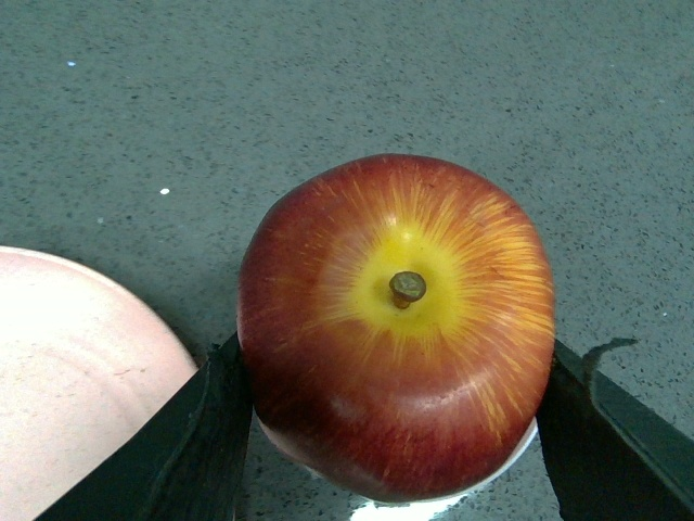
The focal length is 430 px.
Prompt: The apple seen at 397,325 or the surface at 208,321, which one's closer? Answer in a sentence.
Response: Comparing how far the surface at 208,321 and the apple seen at 397,325 are from the camera, the nearer is the apple seen at 397,325.

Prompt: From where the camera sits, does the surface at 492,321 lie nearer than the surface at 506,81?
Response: Yes

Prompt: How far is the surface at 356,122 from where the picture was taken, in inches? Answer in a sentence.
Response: The surface at 356,122 is at a depth of 10.3 inches.

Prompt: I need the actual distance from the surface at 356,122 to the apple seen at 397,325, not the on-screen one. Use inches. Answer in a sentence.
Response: A straight line from the surface at 356,122 to the apple seen at 397,325 would be 8.1 inches long.

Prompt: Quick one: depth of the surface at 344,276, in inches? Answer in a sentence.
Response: The estimated depth of the surface at 344,276 from the camera is 3.3 inches.

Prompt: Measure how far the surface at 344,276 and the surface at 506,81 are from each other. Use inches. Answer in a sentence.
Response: As the crow flies, the surface at 344,276 to the surface at 506,81 is 10.2 inches.

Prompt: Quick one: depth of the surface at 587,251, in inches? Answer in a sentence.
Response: In camera coordinates, the surface at 587,251 has a depth of 9.5 inches.

